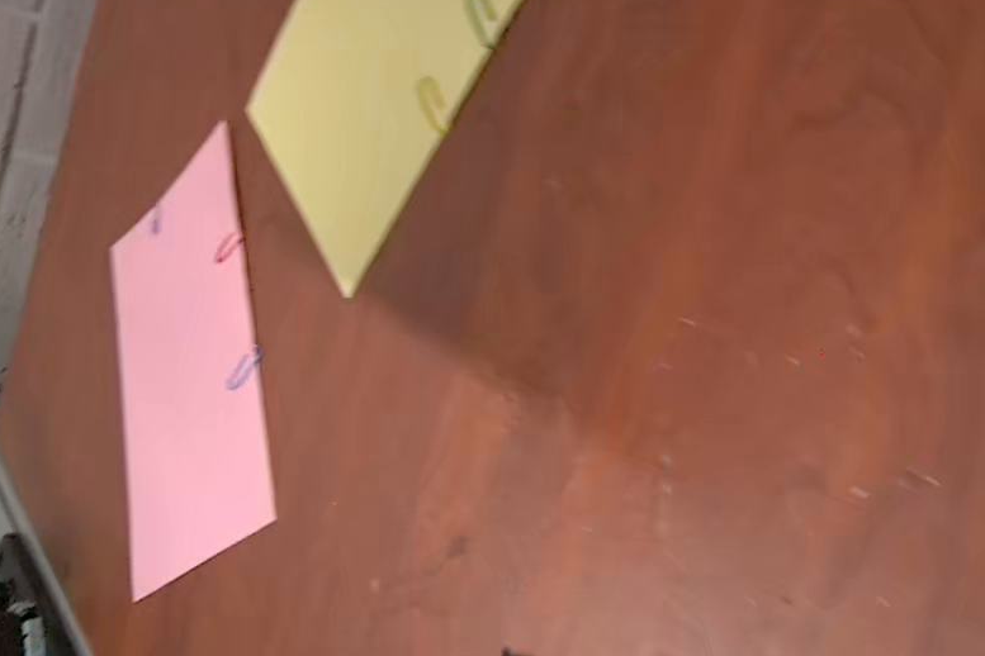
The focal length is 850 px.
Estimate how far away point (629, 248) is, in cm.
27.2
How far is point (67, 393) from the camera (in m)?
0.60
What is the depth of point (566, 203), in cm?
29.4
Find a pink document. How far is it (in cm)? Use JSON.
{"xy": [190, 360], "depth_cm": 47.7}
